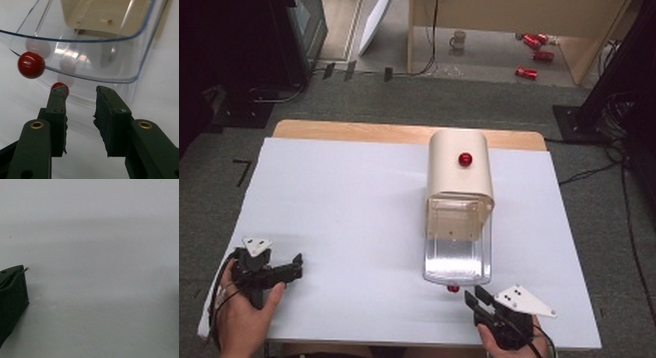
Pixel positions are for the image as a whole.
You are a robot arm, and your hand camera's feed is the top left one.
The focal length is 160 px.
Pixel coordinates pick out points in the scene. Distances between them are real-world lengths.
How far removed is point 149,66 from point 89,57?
0.072 m

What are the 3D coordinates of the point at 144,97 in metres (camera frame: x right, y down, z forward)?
(0.056, 0.008, 0.176)

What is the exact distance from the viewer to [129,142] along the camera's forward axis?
0.249ft

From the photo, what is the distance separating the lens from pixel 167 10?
0.849 feet

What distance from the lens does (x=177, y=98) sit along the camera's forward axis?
17.2cm

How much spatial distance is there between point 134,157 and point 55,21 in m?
0.259

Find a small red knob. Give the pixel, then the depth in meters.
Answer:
[31, 65], 0.097 meters

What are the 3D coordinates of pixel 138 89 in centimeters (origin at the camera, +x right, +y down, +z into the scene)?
(5.1, 0.0, 18.1)

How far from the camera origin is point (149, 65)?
0.200 meters

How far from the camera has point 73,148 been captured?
0.149 m

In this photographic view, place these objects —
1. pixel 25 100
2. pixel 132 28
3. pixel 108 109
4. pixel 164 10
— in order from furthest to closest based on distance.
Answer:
pixel 164 10 → pixel 132 28 → pixel 25 100 → pixel 108 109

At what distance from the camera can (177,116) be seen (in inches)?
6.36

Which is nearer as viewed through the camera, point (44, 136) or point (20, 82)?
point (44, 136)

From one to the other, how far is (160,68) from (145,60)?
0.020 metres

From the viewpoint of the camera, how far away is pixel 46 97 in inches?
7.28

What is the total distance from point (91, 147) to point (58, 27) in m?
0.200

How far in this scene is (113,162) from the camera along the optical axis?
0.461ft

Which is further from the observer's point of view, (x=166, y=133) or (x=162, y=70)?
(x=162, y=70)
